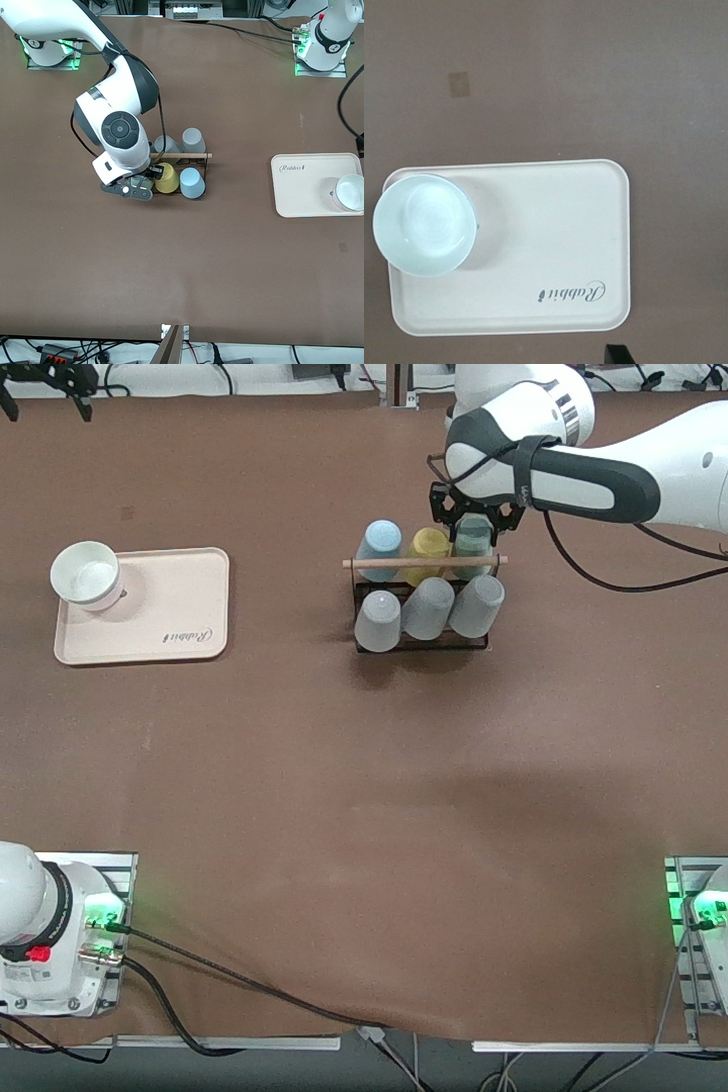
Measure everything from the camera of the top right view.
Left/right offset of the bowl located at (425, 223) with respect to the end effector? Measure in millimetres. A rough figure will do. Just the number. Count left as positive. 92
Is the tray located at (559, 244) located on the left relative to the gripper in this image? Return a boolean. False
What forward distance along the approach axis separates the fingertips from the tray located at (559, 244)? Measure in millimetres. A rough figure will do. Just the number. 370
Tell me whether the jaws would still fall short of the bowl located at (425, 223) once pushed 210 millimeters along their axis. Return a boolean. True
